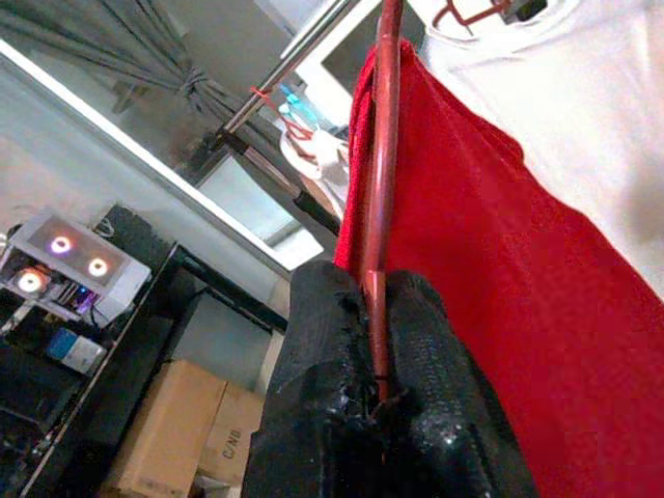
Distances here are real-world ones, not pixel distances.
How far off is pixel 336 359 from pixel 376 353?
0.014 metres

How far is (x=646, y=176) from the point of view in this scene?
480mm

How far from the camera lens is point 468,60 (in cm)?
53.2

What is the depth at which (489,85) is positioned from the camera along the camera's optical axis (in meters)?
0.542

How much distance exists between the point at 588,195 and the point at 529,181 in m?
0.419

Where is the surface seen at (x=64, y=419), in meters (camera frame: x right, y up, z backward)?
(-0.758, -0.500, -1.182)

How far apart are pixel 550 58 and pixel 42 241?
1424 mm

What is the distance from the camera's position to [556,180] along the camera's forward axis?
0.572 metres

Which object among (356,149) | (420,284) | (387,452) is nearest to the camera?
(387,452)

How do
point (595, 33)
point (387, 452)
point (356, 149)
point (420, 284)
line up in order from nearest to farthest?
point (387, 452) → point (420, 284) → point (356, 149) → point (595, 33)

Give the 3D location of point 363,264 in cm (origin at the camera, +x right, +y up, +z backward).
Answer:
(0.7, -0.4, -8.9)

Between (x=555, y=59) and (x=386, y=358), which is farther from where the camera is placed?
(x=555, y=59)

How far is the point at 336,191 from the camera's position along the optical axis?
663 mm

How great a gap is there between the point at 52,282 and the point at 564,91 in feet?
5.006

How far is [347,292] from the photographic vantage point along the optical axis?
0.251 ft

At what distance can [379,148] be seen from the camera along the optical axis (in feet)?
0.318

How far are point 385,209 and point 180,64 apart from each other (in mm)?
1499

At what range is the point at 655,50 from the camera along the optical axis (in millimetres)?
379

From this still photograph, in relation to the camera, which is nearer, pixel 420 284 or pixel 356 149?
pixel 420 284

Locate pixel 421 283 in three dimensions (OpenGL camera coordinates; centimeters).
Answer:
(1.8, -0.8, -8.4)

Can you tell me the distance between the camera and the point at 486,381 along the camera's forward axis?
0.063 metres

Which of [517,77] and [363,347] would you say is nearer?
[363,347]

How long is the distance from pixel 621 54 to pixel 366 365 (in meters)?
0.482
